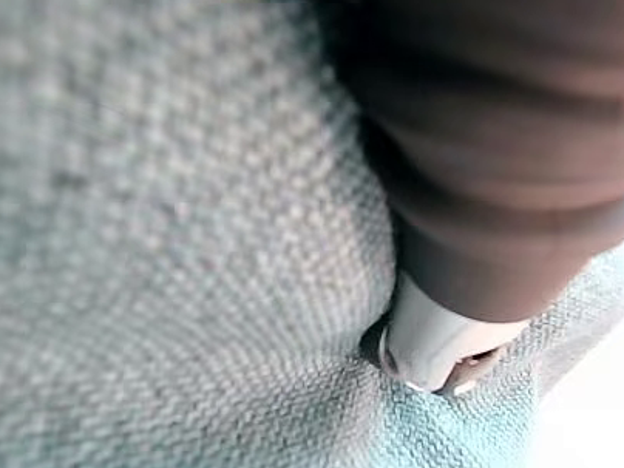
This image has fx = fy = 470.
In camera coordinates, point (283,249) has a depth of 2.9 in.
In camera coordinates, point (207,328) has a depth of 3.0 in.
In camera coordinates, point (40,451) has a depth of 2.8 in.
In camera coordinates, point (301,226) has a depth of 2.9 in.
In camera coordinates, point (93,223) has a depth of 2.5 in.
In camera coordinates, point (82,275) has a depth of 2.6 in.
